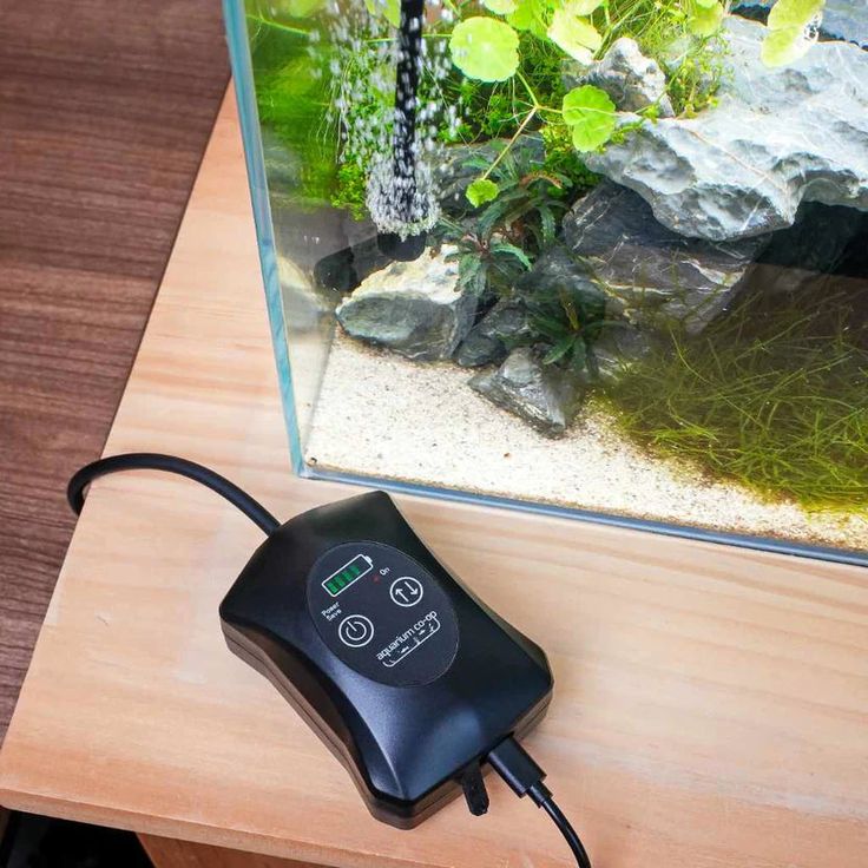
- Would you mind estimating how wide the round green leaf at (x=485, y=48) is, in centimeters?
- about 2.7 centimeters
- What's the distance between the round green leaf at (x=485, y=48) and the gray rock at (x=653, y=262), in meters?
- about 0.113 meters
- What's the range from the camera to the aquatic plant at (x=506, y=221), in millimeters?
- about 628 millimeters
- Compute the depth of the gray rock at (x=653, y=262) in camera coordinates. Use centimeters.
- about 63.0 centimeters
